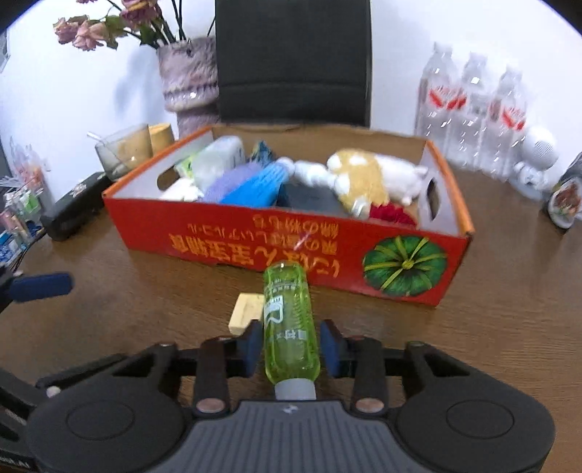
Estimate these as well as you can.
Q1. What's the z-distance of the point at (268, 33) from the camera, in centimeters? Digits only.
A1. 31

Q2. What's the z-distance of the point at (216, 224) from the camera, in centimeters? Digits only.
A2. 20

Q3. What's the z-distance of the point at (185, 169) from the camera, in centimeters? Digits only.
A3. 32

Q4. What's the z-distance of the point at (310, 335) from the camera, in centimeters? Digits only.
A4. 14

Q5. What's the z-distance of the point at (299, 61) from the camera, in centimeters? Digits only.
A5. 33

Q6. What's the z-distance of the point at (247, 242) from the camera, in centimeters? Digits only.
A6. 20

